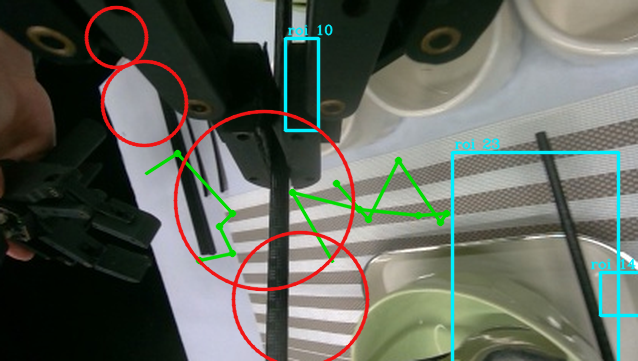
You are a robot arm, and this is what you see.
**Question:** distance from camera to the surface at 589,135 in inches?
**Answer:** 6.3 in

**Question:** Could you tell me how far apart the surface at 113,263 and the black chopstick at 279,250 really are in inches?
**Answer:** 11.0 in

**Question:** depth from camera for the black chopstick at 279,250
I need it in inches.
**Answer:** 3.5 in

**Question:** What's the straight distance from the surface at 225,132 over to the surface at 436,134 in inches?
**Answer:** 6.3 in

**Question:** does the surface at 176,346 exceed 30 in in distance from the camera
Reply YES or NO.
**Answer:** NO

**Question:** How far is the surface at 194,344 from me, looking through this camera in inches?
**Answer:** 18.1 in

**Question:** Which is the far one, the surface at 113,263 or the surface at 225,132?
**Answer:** the surface at 113,263

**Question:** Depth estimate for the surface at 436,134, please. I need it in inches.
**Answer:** 8.1 in

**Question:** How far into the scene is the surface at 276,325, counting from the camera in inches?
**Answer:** 3.3 in

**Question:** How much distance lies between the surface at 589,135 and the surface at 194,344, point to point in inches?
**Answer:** 19.5 in

